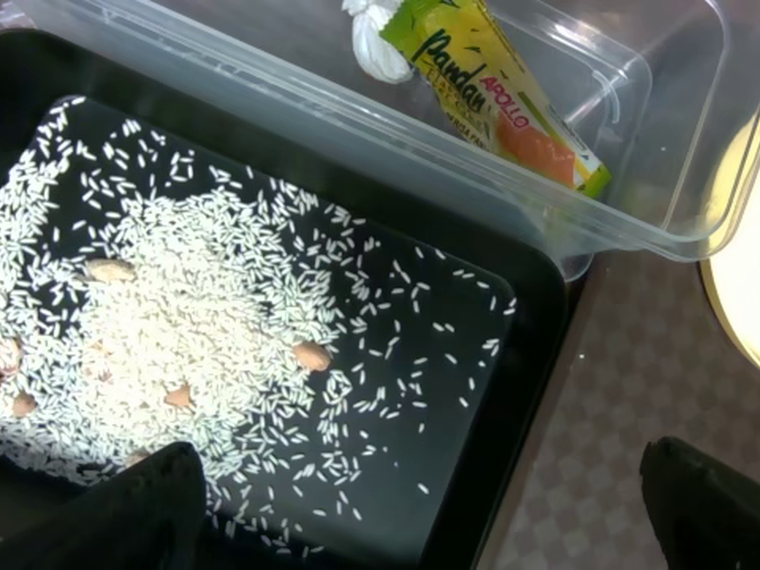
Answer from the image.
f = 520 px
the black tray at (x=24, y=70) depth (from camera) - 221 mm.
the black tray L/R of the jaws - Left.
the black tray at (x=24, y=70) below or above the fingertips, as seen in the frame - Above.
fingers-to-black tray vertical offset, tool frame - Up 59 mm.
